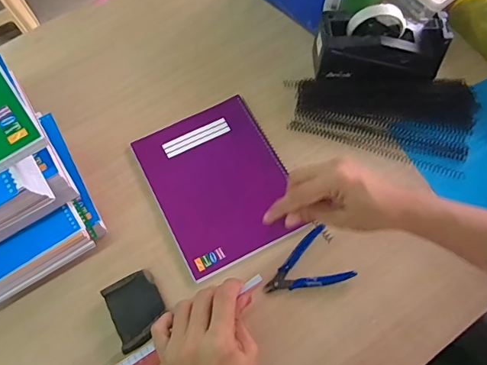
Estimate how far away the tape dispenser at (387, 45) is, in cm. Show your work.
Edge pixels: (314, 39), (451, 41)
Actual span ≈ 22.4 cm
Span in the image = sqrt((451 - 314)^2 + (41 - 39)^2) = 137 px
Focal length ≈ 430 px
Distance from the camera = focal length * actual span / span in the image = 430 * 22.4 / 137 = 70.3 cm
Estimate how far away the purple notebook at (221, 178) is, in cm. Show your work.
Edge pixels: (189, 116), (254, 253)
Actual span ≈ 24.0 cm
Span in the image = sqrt((254 - 189)^2 + (253 - 116)^2) = 152 px
Distance from the camera = focal length * actual span / span in the image = 430 * 24.0 / 152 = 67.9 cm
